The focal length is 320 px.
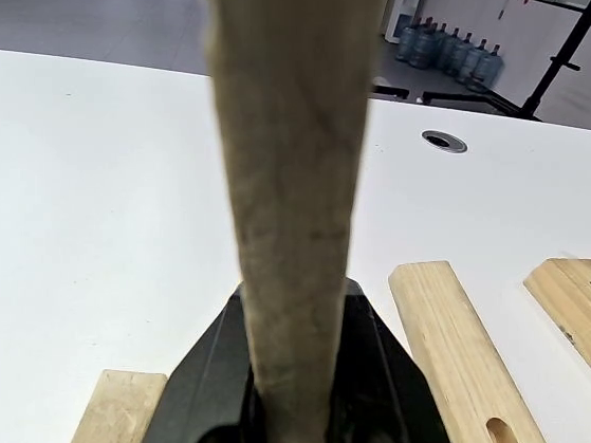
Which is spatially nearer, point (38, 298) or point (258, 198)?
point (258, 198)

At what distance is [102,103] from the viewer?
352 millimetres

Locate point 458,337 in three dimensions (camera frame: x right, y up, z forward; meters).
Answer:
(0.083, -0.059, 0.156)

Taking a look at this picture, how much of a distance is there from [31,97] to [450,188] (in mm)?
429

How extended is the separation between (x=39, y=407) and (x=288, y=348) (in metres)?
0.141

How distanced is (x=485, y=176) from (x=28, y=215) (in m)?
0.418

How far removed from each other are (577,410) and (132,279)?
0.255m

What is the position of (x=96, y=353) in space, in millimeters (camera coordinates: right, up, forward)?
(-94, -63, 150)

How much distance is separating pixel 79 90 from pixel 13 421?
1.138 feet

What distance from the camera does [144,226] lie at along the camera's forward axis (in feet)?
0.726

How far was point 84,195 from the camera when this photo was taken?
23.7 centimetres

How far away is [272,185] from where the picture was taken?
39mm

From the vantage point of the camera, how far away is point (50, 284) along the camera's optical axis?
0.176m

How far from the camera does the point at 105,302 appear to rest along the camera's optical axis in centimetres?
17.2

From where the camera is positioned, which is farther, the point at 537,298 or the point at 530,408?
the point at 537,298

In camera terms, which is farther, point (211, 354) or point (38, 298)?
point (38, 298)

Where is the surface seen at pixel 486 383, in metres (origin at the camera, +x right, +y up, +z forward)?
(0.087, -0.074, 0.137)

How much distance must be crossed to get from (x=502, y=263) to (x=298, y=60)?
27.2 cm

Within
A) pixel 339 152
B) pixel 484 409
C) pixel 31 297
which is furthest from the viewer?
pixel 31 297

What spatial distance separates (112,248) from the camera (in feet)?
0.663

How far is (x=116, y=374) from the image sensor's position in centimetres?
13.3

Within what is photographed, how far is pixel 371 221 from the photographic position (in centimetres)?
26.4

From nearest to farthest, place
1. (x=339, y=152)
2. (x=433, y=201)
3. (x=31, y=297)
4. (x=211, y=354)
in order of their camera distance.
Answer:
(x=339, y=152) < (x=211, y=354) < (x=31, y=297) < (x=433, y=201)
